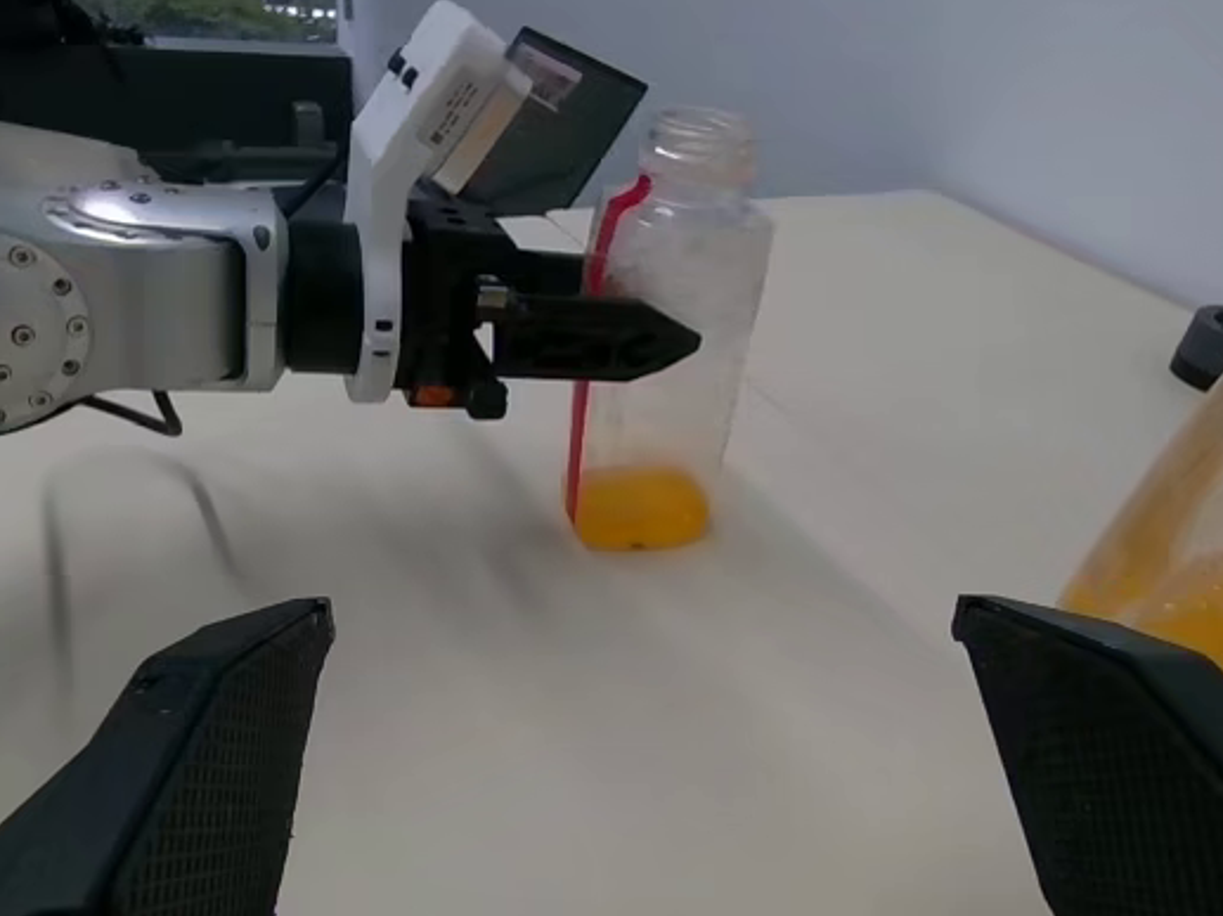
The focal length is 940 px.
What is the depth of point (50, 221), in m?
0.255
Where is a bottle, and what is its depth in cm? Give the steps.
Location: (682, 242)
Opposite edges: (624, 551), (705, 108)
Apparent span = sqrt((705 - 624)^2 + (551 - 108)^2) = 450 px
Physical span: about 16.8 cm
Depth = focal length * physical span / apparent span = 940 * 16.8 / 450 = 35.1 cm
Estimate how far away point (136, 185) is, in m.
0.281
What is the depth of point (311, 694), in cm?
9.7
